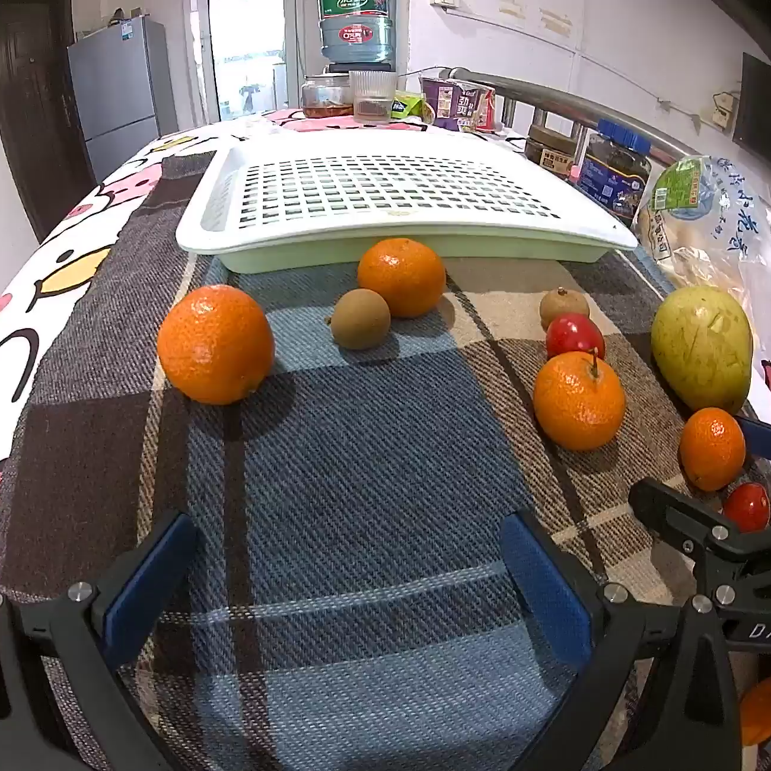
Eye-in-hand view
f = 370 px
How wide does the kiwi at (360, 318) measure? 2.6 centimeters.
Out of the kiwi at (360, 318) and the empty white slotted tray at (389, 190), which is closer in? The kiwi.
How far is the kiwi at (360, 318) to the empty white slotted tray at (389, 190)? 17.2 centimeters.
